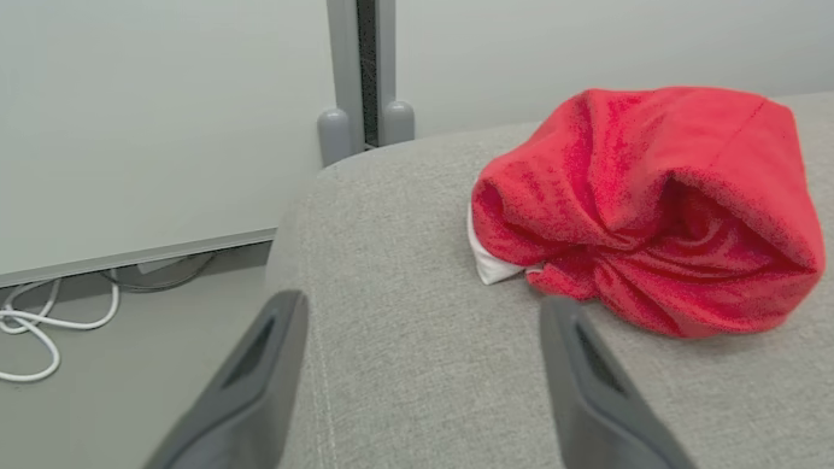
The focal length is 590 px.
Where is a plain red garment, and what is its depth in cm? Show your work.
Location: (644, 199)
Endpoints: (472, 220), (813, 207)
Size in the image = sqrt((813 - 472)**2 + (220 - 207)**2) = 341 px
Actual size ~ 14.6 cm
Distance from the camera = focal length * actual size / size in the image = 590 * 14.6 / 341 = 25.3 cm
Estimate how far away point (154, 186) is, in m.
0.69
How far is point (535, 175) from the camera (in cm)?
27.5
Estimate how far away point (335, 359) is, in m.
0.30
